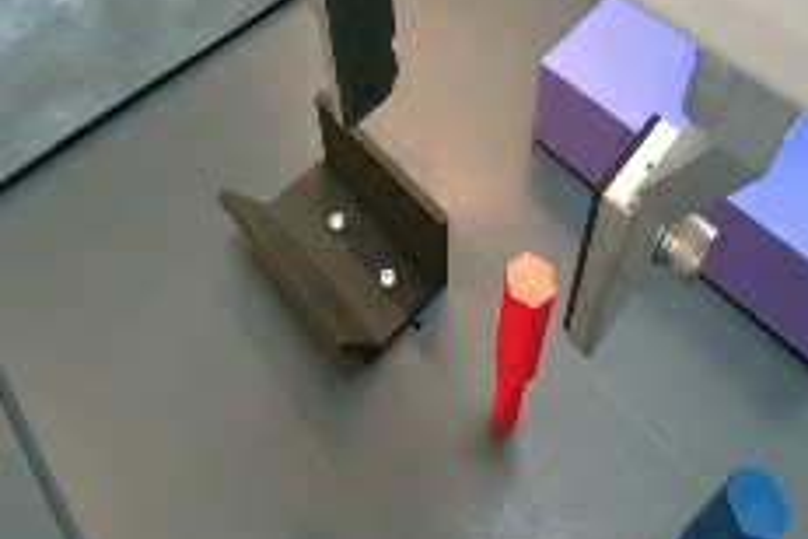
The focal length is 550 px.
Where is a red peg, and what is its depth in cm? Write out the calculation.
Position in the image: (529, 288)
Edges: (499, 338), (540, 345)
Span in pixels = sqrt((540 - 499)^2 + (345 - 338)^2) = 42 px
Real span: about 1.9 cm
Distance from the camera = focal length * real span / span in pixels = 550 * 1.9 / 42 = 24.9 cm
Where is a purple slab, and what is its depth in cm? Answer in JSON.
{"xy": [806, 250], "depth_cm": 30.3}
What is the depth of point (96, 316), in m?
0.347
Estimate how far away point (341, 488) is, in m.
0.300
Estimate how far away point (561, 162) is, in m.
0.406
